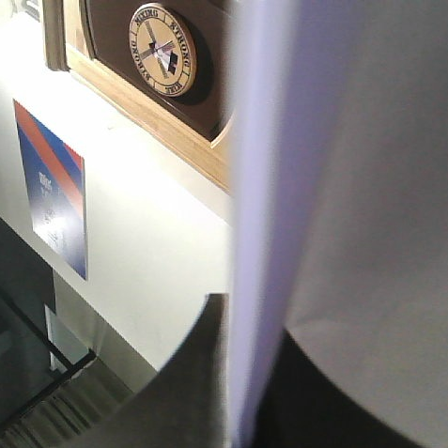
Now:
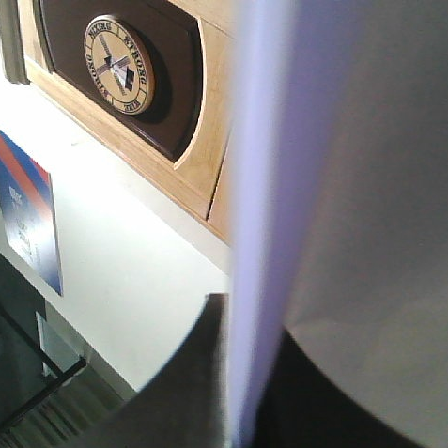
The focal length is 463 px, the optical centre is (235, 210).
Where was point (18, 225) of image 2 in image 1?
[45, 211]
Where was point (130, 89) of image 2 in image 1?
[172, 72]
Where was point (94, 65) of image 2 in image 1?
[138, 50]
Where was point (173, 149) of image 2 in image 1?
[211, 129]
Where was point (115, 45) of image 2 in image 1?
[160, 31]
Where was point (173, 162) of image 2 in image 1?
[210, 140]
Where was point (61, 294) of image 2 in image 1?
[86, 278]
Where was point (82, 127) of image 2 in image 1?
[119, 111]
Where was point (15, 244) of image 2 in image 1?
[41, 230]
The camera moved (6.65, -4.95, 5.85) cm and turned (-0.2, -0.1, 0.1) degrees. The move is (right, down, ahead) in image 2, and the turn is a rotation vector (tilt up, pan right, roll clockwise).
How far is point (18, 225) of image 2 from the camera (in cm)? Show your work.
Match in image 1: (45, 211)
Lens distortion: small
Without the rotation = (45, 211) rotated by (0.2, 0.1, -0.1) degrees = (46, 210)
Disparity in x = 46 − 18 = 28 px
Pixels from centre = 46 − 235 = -189 px
Depth = (focal length × move right − pixels from centre × move ahead) ÷ disparity = (463 × 6.65 − (-189) × 5.85) ÷ 28 = (3078.95 − (-1105.65)) ÷ 28 = 4184.6 ÷ 28 = 149.5 cm
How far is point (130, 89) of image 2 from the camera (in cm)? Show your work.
Match in image 1: (172, 72)
Lens distortion: small
Without the rotation = (172, 72) rotated by (0.2, 0.1, -0.1) degrees = (173, 70)
Disparity in x = 173 − 130 = 43 px
Pixels from centre = 173 − 235 = -62 px
Depth = (focal length × move right − pixels from centre × move ahead) ÷ disparity = (463 × 6.65 − (-62) × 5.85) ÷ 43 = (3078.95 − (-362.7)) ÷ 43 = 3441.65 ÷ 43 = 80.0 cm
